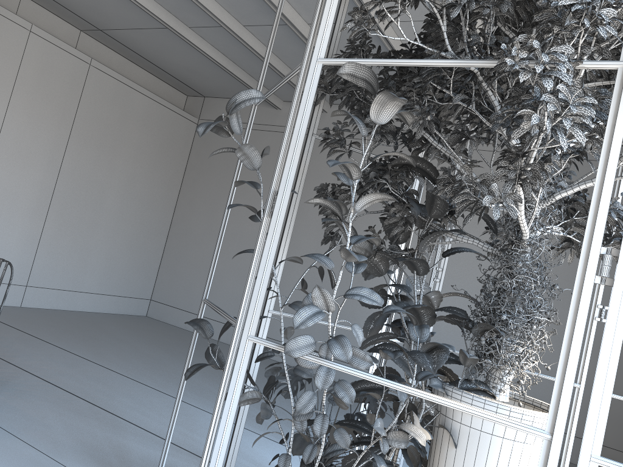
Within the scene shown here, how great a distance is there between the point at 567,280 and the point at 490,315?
16.5ft

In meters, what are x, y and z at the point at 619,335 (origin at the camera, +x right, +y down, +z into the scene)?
(0.85, 0.28, 1.49)

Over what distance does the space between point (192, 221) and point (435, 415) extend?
8.08 m

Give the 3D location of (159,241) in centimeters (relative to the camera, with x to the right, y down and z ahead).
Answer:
(-283, 14, 1004)

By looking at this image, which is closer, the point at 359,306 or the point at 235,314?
the point at 359,306

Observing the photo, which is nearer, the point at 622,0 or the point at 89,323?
the point at 622,0

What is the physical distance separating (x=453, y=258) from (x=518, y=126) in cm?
560

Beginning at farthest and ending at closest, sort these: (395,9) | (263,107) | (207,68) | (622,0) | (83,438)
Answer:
(263,107) > (207,68) > (395,9) > (83,438) > (622,0)

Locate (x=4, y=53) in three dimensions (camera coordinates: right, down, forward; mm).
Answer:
(-4037, -2365, 7096)

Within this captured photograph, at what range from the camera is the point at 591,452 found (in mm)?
1474

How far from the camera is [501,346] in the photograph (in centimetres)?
239

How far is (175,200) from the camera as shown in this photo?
10.2 meters

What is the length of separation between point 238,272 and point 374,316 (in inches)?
258

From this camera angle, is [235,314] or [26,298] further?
[235,314]

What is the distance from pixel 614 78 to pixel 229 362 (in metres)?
2.37

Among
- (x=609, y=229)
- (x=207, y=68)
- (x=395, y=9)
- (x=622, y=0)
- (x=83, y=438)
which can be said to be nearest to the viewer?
(x=622, y=0)

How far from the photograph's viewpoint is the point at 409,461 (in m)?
2.49

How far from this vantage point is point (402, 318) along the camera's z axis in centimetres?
278

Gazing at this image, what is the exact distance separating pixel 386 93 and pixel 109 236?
8.20 m

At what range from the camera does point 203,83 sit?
963 cm

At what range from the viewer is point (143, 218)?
962 centimetres

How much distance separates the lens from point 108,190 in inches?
349

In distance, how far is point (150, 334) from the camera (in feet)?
27.2
